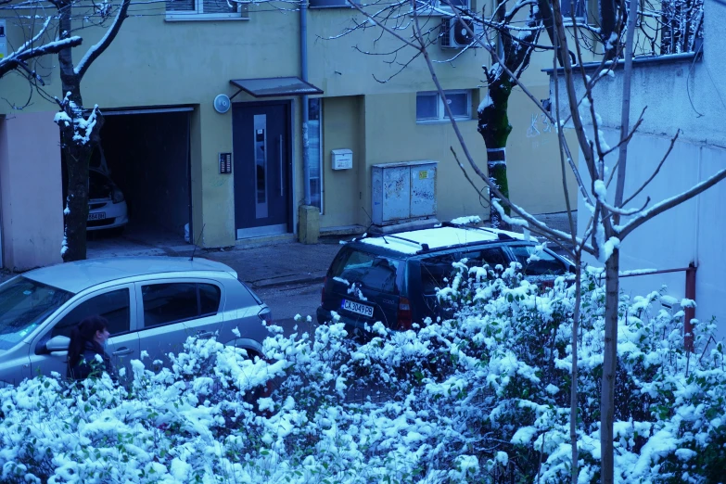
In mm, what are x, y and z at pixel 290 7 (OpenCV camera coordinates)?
(-1328, -4300, 16891)

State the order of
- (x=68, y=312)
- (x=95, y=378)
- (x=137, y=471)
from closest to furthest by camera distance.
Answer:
(x=137, y=471) < (x=95, y=378) < (x=68, y=312)

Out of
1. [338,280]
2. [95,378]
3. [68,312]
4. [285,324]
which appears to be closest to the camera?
[95,378]

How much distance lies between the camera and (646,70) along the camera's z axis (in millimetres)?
8586

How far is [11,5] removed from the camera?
1403 cm

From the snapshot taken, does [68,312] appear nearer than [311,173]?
Yes

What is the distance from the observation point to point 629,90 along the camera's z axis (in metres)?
4.21

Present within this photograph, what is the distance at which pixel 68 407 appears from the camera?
5.08 metres

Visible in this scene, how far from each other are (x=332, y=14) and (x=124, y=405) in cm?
1349

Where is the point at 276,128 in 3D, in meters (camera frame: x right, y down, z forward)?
(-1.65, -2.17, 17.59)

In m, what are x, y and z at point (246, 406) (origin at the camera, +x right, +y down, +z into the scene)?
(-0.69, 0.97, 5.42)

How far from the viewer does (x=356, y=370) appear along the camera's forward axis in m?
6.40

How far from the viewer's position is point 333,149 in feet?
59.3

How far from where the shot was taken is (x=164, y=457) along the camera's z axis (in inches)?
176

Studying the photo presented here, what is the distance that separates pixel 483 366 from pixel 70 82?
7.62 metres

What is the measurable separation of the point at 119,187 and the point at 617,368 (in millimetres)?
14390

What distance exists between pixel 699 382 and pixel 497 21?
9.83 m

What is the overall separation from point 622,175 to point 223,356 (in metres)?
2.66

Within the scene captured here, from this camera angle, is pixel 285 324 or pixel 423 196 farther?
pixel 423 196

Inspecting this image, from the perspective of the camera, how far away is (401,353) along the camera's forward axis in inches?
243

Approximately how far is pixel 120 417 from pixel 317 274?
10.5 meters

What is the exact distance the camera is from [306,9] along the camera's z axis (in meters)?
16.9

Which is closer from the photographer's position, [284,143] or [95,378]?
[95,378]
